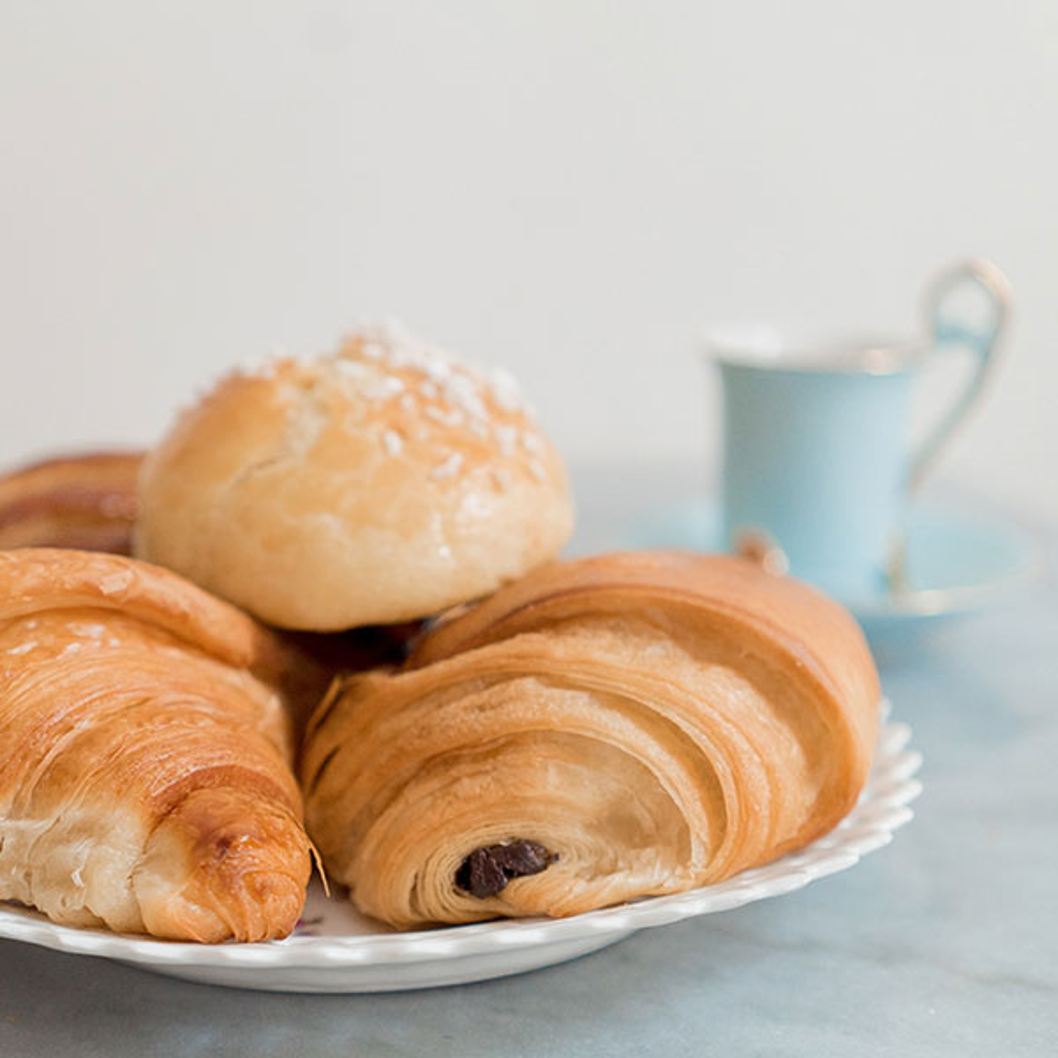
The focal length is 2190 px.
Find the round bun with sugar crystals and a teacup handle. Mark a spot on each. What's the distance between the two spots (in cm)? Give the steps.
Round bun with sugar crystals: pixel (353, 487), depth: about 44.7 cm
Teacup handle: pixel (961, 337), depth: about 63.7 cm
Offset across the image: about 16.8 cm
Depth offset = 63.7 - 44.7 = 19.0 cm
Distance = sqrt(offset across the image^2 + depth offset^2) = sqrt(16.8^2 + 19.0^2) = 25.4 cm
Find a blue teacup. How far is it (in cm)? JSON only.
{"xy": [840, 438], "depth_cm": 61.7}
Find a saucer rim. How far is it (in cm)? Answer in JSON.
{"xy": [907, 596], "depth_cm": 56.2}
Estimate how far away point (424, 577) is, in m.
0.45
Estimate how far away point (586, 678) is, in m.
0.42
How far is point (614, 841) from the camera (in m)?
0.42
